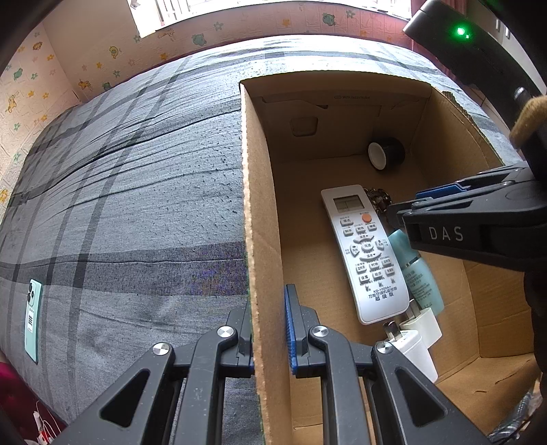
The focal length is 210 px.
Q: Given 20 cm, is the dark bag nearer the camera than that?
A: I can't see the dark bag here.
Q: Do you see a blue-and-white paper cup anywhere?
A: No
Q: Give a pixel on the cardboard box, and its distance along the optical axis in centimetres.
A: <260, 212>, 10.1 cm
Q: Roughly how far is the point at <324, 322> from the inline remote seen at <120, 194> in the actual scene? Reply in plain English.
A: I can't find the inline remote in this picture.
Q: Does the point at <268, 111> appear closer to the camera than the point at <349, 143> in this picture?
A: Yes
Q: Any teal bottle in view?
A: Yes
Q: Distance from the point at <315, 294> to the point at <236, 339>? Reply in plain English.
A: Somewhere around 11.3 cm.
